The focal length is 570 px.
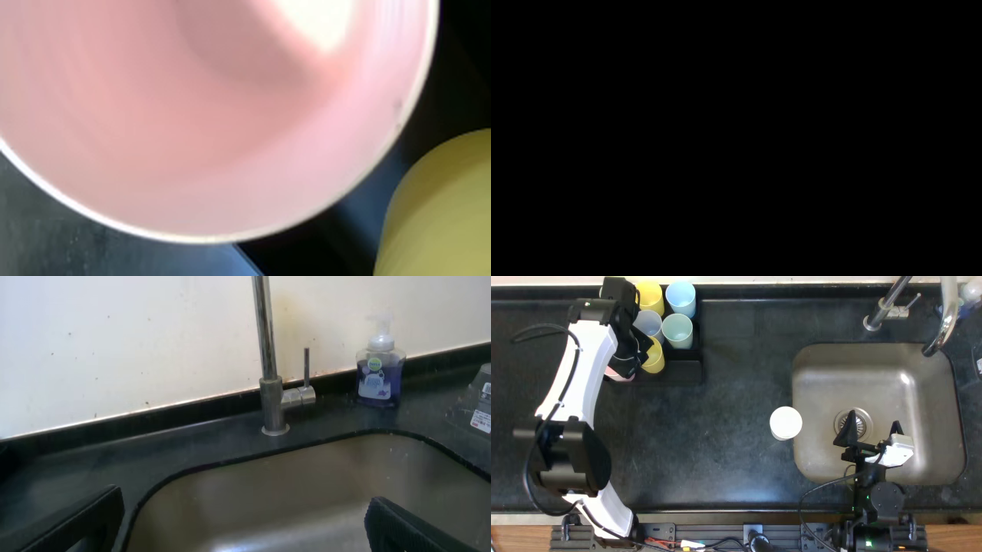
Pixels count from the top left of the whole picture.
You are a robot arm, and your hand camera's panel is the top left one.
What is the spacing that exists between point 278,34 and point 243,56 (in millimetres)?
12

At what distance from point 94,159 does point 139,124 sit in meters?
0.019

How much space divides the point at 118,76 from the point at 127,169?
0.027 metres

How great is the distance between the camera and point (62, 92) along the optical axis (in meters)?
0.113

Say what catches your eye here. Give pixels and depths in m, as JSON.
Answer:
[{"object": "pink cup", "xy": [178, 50], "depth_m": 0.156}]

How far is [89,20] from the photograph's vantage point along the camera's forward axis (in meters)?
0.127

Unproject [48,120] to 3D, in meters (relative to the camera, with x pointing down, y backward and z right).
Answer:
(-0.003, -0.106, -0.033)

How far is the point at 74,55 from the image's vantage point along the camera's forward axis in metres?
0.120

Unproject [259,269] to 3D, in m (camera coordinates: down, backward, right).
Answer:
(0.046, -0.195, 0.005)

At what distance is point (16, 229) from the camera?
0.206 metres

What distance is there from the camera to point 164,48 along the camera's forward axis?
0.497 ft

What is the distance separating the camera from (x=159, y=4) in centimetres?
15.4

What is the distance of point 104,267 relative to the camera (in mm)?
205

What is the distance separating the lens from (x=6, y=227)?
20.6 cm

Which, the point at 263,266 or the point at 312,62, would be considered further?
the point at 263,266

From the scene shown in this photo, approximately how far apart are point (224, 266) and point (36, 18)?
11.2 centimetres
